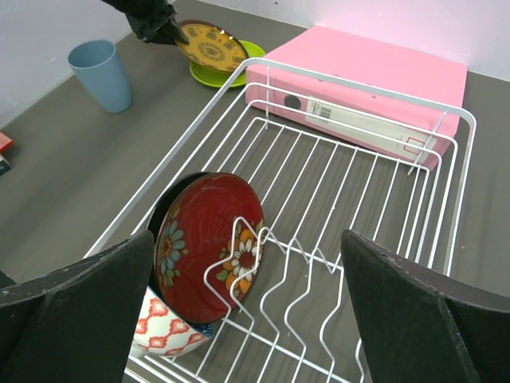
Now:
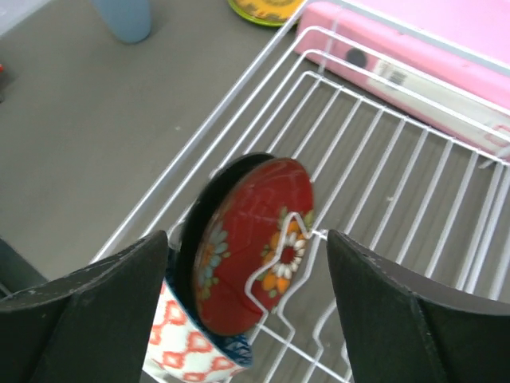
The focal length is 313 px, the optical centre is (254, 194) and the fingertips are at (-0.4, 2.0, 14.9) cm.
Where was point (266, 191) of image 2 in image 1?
[213, 199]
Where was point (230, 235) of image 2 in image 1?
[186, 235]
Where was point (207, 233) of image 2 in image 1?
[163, 228]
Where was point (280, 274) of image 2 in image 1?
[242, 276]
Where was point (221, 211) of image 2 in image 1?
[174, 211]
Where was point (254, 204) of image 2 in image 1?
[204, 210]
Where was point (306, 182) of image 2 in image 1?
[252, 195]
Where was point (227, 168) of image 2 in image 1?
[179, 182]
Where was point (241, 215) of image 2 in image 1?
[193, 218]
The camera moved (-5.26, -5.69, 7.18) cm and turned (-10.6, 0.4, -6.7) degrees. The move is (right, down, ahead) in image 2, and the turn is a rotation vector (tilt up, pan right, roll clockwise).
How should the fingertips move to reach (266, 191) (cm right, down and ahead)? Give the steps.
In image 1: (213, 199)
Lens distortion: small
Corrected for the turn = (213, 199) rotated by (10.6, -0.4, 6.7) degrees = (213, 136)
Parallax in y = 136 - 191 = -55 px
Pixels from centre = 136 - 194 = -58 px
Depth = (focal length × move down - pixels from centre × move ahead) / parallax = (313 × (-5.69) - (-58) × 7.18) / (-55) = (-1780.97 - (-416.44)) / (-55) = -1364.53 / (-55) = 24.8 cm
Right of the camera = (x - centre x) × depth / focal length = (266 - 254) × 24.8 / 313 = 1.0 cm
Down from the camera = (y - centre y) × depth / focal length = (191 - 194) × 24.8 / 313 = -0.2 cm
From the fingertips = (right, down, depth) - fingertips = (1.0, -0.2, 24.8) - (-0.4, 2.0, 14.9) = (1.4, -2.2, 9.9) cm
Between the fingers? no
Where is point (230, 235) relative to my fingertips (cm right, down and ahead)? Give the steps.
In image 1: (186, 235)
Lens distortion: small
Corrected for the turn = (186, 235) rotated by (10.6, -0.4, 6.7) degrees = (183, 169)
Parallax in y = 169 - 235 = -66 px
Pixels from centre = 169 - 194 = -25 px
Depth = (focal length × move down - pixels from centre × move ahead) / parallax = (313 × (-5.69) - (-25) × 7.18) / (-66) = (-1780.97 - (-179.5)) / (-66) = -1601.47 / (-66) = 24.3 cm
Right of the camera = (x - centre x) × depth / focal length = (230 - 254) × 24.3 / 313 = -1.9 cm
Down from the camera = (y - centre y) × depth / focal length = (235 - 194) × 24.3 / 313 = 3.2 cm
From the fingertips = (right, down, depth) - fingertips = (-1.9, 3.2, 24.3) - (-0.4, 2.0, 14.9) = (-1.5, 1.2, 9.4) cm
Between the fingers? no
